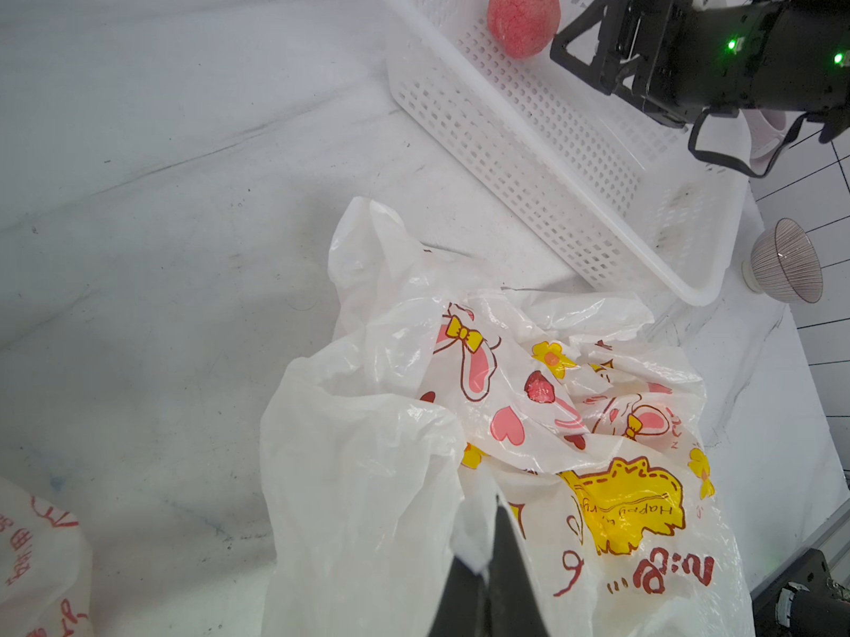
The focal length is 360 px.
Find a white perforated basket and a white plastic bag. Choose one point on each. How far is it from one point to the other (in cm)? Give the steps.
White perforated basket: at (601, 178), depth ≈ 42.1 cm
White plastic bag: at (579, 421), depth ≈ 23.7 cm
Gap across the image ≈ 23.3 cm
Depth gap = 42.1 - 23.7 = 18.4 cm
Distance = √(gap across the image² + depth gap²) = √(23.3² + 18.4²) = 29.7 cm
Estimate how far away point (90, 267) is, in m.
0.200
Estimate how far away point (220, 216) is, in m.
0.234
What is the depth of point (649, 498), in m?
0.230
